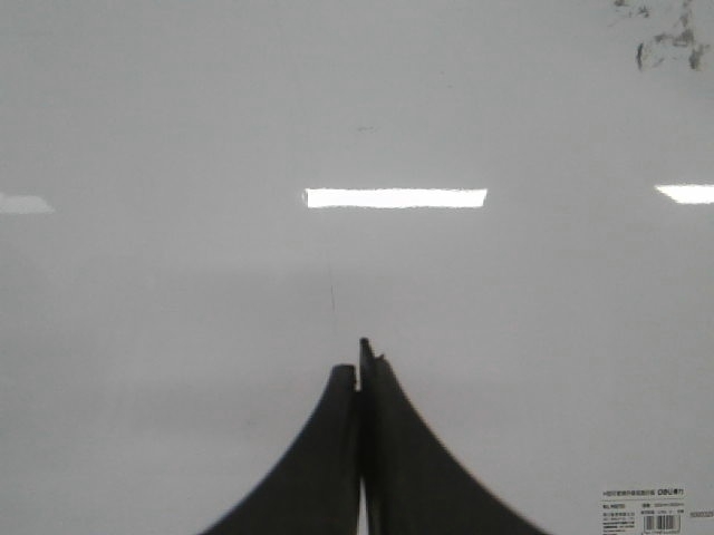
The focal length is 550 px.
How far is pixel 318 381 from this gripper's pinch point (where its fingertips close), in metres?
0.21

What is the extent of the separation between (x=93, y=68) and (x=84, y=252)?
10.3 centimetres

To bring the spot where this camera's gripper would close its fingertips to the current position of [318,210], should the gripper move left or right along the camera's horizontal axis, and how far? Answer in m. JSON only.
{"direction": "left", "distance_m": 0.023}

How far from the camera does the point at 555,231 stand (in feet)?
1.03

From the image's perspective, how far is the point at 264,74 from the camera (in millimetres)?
306

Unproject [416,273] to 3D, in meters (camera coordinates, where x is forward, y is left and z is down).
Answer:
(0.313, -0.036, 0.011)

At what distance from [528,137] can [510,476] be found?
19.6 cm

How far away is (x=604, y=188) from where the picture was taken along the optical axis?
31.2 centimetres

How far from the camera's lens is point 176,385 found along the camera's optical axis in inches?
12.48

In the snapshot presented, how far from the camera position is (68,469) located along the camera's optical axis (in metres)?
0.32

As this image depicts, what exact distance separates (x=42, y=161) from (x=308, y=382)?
19.5 cm

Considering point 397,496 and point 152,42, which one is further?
point 152,42

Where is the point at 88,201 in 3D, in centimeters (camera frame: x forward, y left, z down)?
(31.1, 14.9, -3.0)

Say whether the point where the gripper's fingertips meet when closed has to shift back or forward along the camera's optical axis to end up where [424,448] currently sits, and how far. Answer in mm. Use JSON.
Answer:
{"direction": "back", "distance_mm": 36}

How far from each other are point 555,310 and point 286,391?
0.16 metres

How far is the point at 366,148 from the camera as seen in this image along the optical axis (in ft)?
1.01

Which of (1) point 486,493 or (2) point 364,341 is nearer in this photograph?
(1) point 486,493

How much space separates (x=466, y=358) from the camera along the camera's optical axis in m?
0.32

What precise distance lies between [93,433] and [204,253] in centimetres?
12.2

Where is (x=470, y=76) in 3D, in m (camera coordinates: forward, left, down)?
(0.308, -0.065, -0.100)

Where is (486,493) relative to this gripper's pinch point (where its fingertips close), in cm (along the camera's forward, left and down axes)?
(-4.6, -1.4, -0.2)

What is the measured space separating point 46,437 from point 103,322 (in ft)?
0.24

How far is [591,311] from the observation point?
316 mm

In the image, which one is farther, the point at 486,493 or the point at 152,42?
the point at 152,42

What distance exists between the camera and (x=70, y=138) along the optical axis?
0.31m
